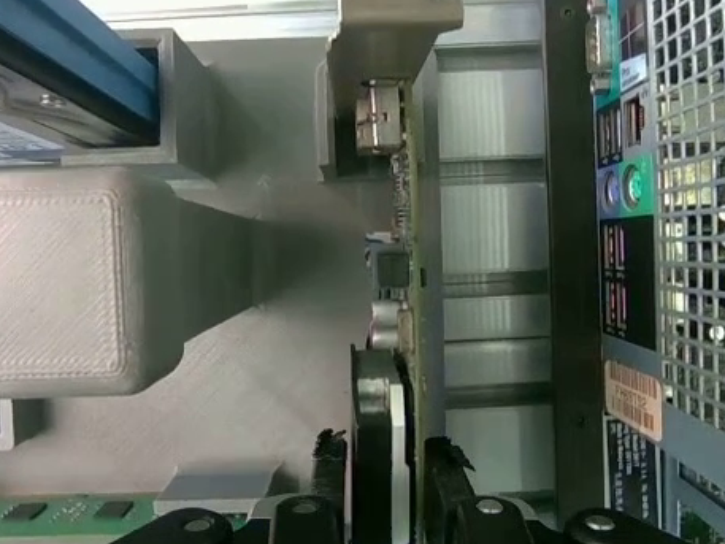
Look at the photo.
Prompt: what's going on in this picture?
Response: a gripper with black fingers is around an upright circuit board over a grey surface, with a grey plastic-looking fixture on the left and a computer case with colored ports and a metal mesh on the right.

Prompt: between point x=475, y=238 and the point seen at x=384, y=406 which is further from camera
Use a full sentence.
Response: Comparing the point seen at x=384, y=406 and point x=475, y=238, the more distant object is point x=475, y=238.

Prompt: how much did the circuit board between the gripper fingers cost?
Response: i can't tell what the board cost from a photo.

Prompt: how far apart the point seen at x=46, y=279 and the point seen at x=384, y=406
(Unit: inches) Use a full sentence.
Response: The straight-line distance between the point seen at x=46, y=279 and the point seen at x=384, y=406 is 3.4 in.

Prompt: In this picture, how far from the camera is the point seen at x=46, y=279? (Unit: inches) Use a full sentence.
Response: The distance between the lens and the point seen at x=46, y=279 is 2.9 in.

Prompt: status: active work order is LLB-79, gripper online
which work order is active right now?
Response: the active work order is LLB-79.

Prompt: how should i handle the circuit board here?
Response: hold it gently by its edges, avoid touching the components, and ground yourself first to prevent static damage.

